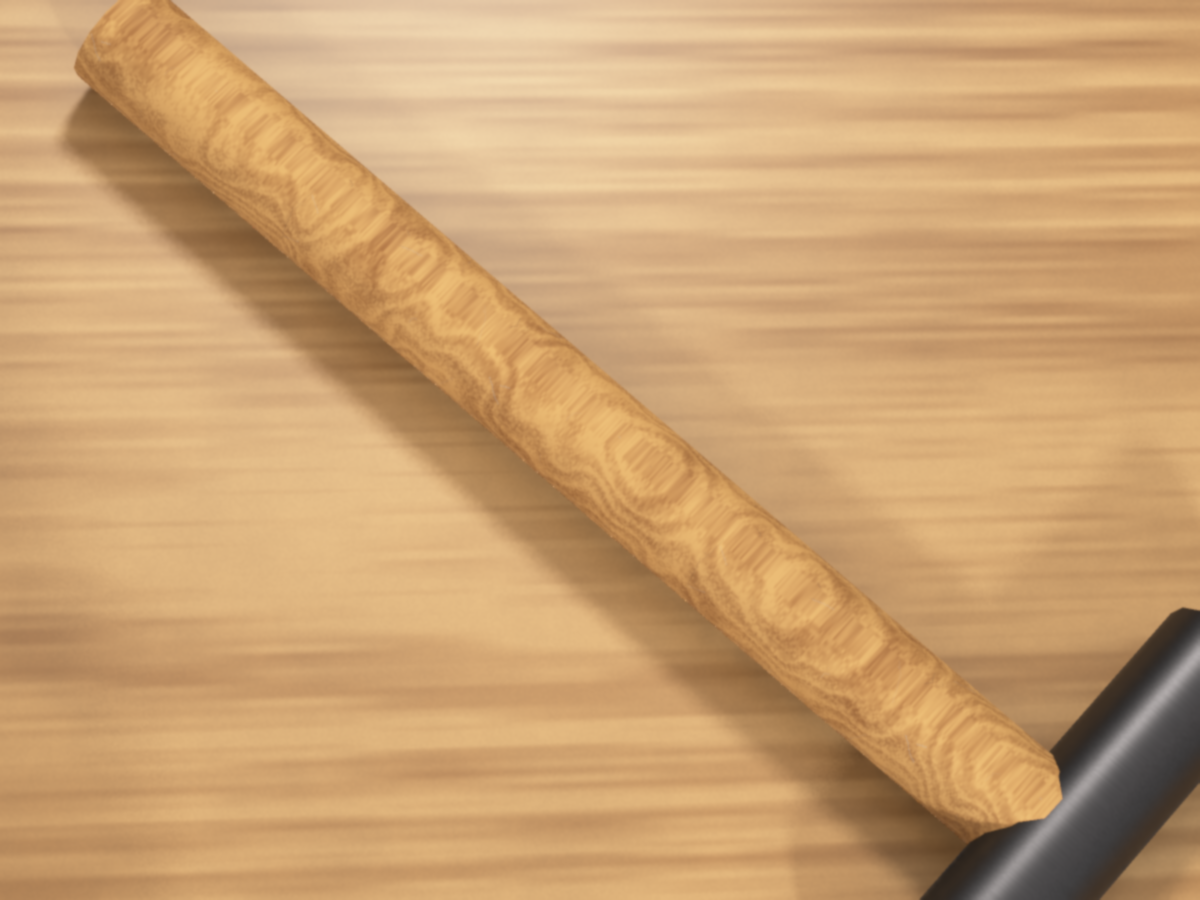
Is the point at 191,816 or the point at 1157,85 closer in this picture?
the point at 191,816

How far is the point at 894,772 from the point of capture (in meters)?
0.808

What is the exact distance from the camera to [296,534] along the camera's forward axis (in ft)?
2.710

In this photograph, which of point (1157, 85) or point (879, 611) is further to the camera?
point (1157, 85)

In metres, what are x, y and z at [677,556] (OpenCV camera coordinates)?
(0.016, 0.022, 0.813)

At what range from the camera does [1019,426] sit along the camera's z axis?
33.72 inches

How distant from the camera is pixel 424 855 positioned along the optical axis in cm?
80.4

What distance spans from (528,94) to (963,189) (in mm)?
97

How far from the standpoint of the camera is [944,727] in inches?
31.54

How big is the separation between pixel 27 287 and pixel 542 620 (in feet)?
0.422

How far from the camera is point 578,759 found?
0.815 meters

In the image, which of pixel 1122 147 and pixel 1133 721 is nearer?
pixel 1133 721

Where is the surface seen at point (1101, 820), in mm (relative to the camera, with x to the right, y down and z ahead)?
(100, 74, 797)

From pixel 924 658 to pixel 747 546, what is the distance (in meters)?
0.042

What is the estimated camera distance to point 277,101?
0.837 metres

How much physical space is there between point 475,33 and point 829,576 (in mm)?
151

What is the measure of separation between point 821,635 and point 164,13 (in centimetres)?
19.0

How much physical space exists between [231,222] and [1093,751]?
0.698 feet

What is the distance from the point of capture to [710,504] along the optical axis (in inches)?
32.00

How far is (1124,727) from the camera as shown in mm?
806

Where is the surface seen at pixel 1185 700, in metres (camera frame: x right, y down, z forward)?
(0.118, 0.050, 0.809)
